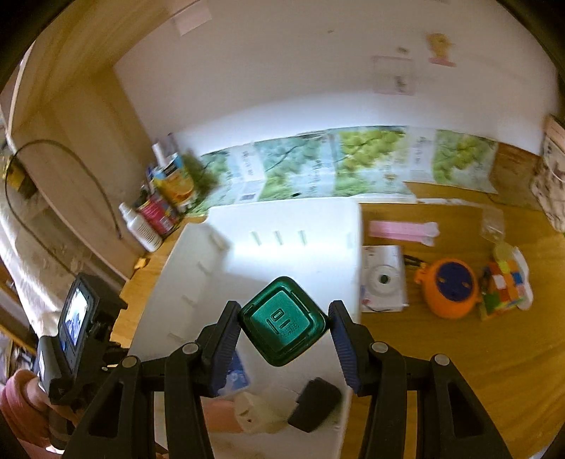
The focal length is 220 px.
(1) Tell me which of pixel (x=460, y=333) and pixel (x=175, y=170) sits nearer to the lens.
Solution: Pixel (x=460, y=333) sits closer.
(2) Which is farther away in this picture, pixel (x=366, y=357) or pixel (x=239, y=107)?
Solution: I'd go with pixel (x=239, y=107).
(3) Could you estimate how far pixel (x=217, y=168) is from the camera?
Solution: 49.0 centimetres, roughly.
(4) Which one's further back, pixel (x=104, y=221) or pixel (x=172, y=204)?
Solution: Pixel (x=172, y=204), I'd say.
